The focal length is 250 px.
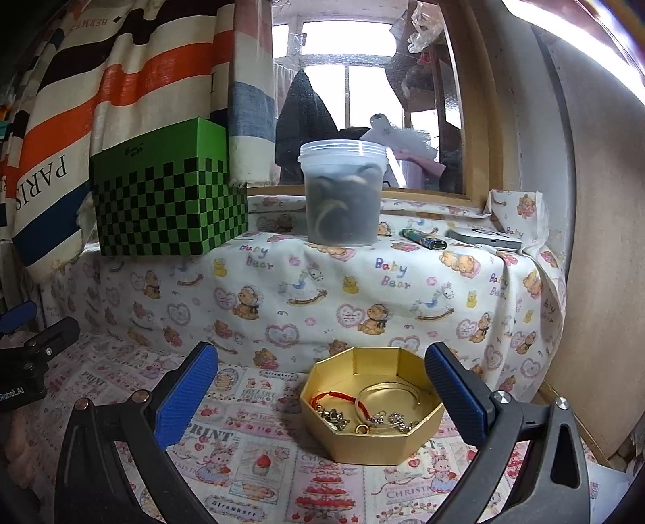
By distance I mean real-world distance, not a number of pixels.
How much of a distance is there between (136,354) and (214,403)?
0.15 metres

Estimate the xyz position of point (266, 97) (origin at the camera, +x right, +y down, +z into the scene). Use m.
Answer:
(-0.069, -0.214, 0.244)

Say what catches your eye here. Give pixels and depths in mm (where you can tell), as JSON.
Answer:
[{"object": "gold octagonal box", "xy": [371, 443], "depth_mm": 139}, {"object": "lidded plastic tub", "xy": [343, 193], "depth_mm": 229}, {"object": "clear bangle", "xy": [386, 393]}, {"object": "red cord bracelet", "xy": [346, 397]}, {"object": "lighter", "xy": [423, 239], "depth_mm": 253}, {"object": "green checkered box", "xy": [165, 201], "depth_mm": 200}]

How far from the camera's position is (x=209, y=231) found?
0.743ft

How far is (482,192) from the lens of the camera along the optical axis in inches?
13.49

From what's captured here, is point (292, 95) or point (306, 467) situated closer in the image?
point (306, 467)

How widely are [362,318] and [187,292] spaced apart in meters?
0.20

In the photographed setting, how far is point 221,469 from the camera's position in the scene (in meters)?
0.13

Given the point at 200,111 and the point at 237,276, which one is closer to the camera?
the point at 237,276

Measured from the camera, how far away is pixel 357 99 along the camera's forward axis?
1.359ft

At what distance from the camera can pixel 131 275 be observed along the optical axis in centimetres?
25.1

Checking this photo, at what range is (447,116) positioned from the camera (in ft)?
1.21

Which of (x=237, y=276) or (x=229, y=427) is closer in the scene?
(x=229, y=427)

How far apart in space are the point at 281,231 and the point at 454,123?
1.259 ft

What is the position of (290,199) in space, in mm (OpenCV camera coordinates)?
(-45, -100, 332)

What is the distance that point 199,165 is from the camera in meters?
0.19

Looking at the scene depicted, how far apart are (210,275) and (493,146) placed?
465mm

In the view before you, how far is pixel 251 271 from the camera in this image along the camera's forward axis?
0.24 meters
